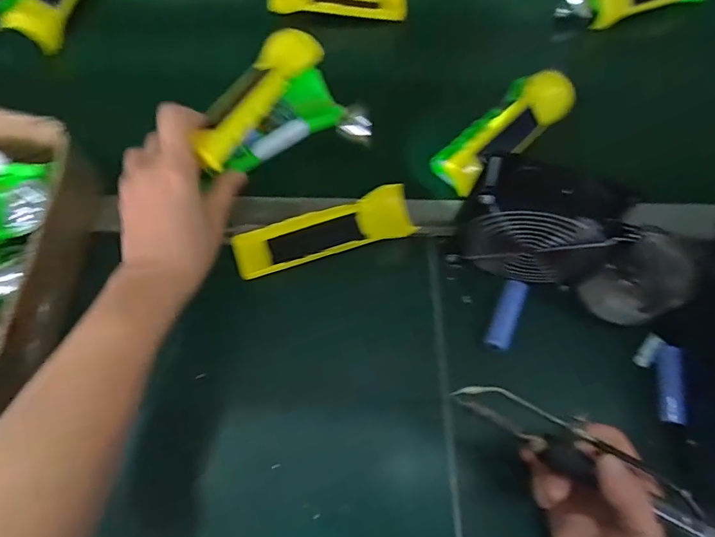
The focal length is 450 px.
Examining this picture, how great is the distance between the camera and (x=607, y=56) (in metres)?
0.678

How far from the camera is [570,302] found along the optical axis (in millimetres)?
418

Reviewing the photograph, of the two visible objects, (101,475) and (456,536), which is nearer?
(101,475)

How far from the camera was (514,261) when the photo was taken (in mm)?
400

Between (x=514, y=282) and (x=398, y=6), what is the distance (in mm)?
392

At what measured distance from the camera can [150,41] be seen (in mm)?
590

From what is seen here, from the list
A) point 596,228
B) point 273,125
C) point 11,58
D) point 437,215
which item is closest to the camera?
point 596,228

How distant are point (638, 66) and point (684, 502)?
567mm

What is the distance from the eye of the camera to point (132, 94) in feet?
1.978

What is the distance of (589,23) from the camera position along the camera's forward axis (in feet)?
1.926

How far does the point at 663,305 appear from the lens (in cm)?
37.3

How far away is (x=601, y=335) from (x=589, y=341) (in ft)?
0.043

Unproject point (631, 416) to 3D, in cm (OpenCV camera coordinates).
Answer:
(24.2, 13.1, 40.3)

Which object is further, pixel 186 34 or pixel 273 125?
pixel 186 34

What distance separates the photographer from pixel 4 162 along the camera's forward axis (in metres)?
0.370

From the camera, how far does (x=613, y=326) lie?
0.402m

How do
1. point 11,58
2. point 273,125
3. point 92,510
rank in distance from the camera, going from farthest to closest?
point 11,58 > point 273,125 > point 92,510

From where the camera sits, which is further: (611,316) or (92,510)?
(611,316)

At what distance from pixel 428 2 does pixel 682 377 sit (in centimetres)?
58.6

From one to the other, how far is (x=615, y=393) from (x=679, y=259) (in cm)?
12.9

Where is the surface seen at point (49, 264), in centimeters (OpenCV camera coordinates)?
(-23.6, -0.3, 34.4)

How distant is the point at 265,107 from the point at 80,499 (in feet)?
0.971

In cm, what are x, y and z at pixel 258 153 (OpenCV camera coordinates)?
(-8.2, -9.6, 37.6)
